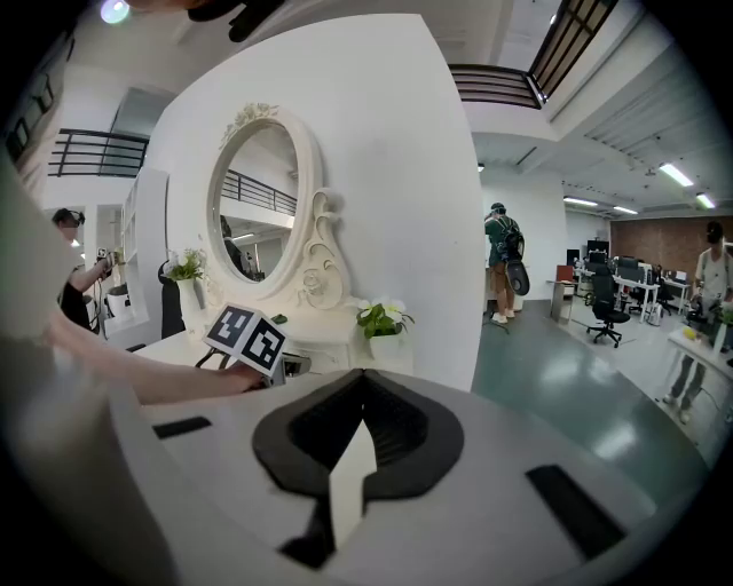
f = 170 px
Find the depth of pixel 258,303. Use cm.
52.8
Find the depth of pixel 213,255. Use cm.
52.8
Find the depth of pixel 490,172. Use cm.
232.6
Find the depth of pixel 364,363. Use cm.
38.1
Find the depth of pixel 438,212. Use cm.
39.0
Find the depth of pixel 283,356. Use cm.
25.6
